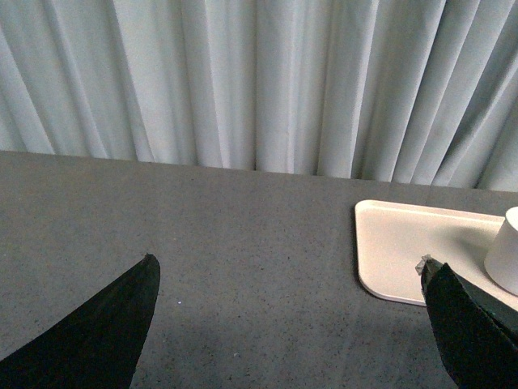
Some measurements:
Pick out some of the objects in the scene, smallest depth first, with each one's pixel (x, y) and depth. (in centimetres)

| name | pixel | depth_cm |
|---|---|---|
| white cup | [501, 263] | 40.8 |
| beige tray | [392, 238] | 50.3 |
| gray curtain | [397, 91] | 56.6 |

